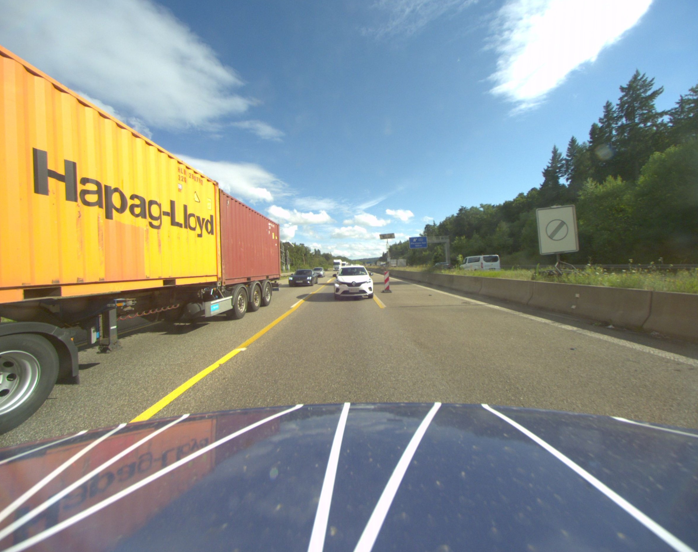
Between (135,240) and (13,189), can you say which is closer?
(13,189)

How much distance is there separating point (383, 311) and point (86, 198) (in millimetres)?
8063

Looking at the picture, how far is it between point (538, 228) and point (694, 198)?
22947mm

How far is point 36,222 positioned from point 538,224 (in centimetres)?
1194

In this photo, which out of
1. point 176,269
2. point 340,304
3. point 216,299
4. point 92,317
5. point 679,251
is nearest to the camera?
point 92,317

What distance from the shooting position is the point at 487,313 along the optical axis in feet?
27.9

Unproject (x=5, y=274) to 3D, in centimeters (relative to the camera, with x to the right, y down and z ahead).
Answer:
(-343, -1, 266)

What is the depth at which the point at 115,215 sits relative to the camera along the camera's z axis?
12.8 ft

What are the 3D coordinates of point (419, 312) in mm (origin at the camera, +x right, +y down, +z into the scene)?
(2394, 1227, 9253)

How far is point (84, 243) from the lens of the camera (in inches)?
136

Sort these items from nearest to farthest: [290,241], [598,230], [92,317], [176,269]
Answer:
[92,317]
[176,269]
[598,230]
[290,241]

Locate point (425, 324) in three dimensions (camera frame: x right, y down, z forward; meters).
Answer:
(2.08, 1.32, 7.35)

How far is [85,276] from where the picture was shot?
11.4 feet

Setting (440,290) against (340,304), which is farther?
(440,290)

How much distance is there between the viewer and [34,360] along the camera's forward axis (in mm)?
2886

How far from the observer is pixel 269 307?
11.5 metres

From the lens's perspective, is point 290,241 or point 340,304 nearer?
point 340,304

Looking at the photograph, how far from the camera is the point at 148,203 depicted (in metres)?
4.57

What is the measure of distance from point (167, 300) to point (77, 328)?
2.47 m

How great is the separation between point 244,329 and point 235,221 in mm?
3258

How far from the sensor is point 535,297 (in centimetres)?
908

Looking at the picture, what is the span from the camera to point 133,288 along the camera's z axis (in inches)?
168

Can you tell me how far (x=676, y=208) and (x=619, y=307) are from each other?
24927 mm
